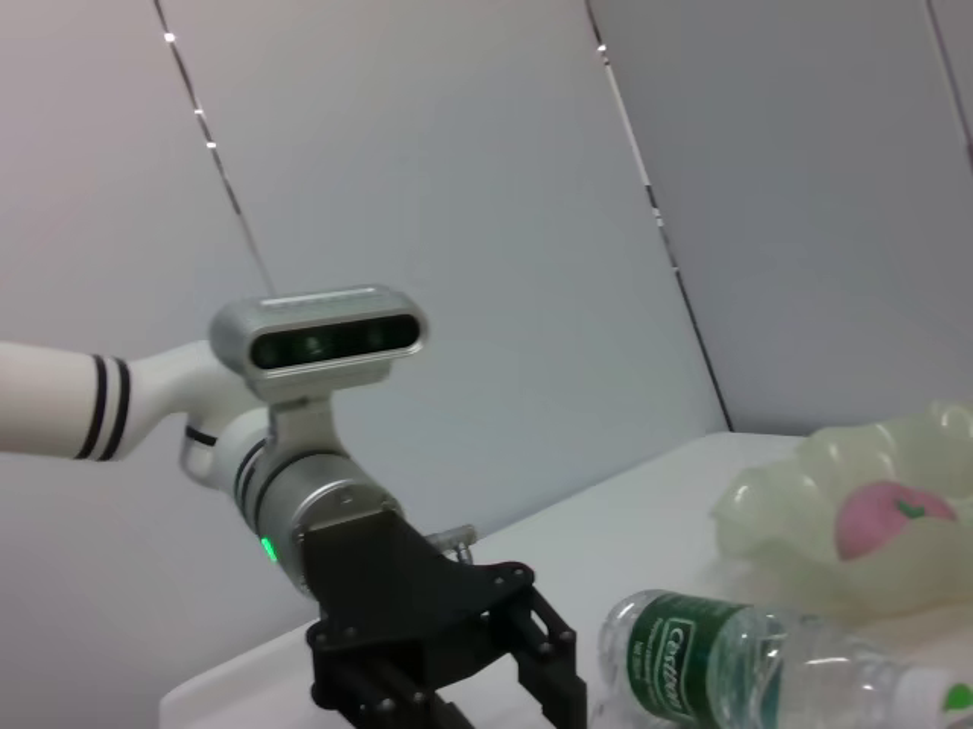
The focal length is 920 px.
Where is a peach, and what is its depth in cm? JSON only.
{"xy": [890, 515], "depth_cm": 49.6}
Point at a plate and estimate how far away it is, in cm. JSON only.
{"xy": [791, 501], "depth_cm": 59.3}
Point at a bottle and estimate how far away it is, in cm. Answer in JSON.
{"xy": [730, 661], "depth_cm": 39.6}
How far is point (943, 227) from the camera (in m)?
0.638
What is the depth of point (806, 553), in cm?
46.5
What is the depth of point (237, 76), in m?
0.837
